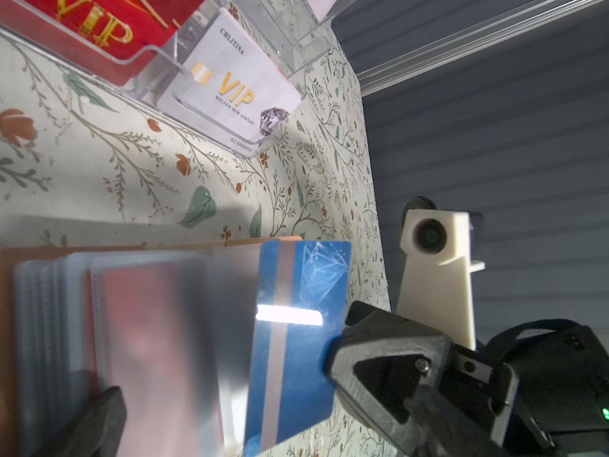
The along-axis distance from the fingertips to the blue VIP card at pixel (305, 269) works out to 4.4 centimetres.
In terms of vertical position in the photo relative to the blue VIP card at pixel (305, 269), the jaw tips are further down.
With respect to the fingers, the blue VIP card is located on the right.
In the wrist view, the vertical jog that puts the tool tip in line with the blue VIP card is 2.0 centimetres up.
